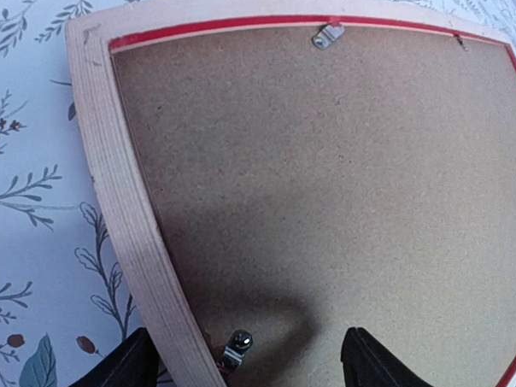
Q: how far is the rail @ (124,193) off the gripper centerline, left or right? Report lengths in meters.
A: For the rail @ (124,193): 0.038 meters to the left.
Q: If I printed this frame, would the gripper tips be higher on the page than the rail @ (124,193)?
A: No.
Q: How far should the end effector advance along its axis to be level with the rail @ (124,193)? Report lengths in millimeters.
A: Looks like 12 millimeters.
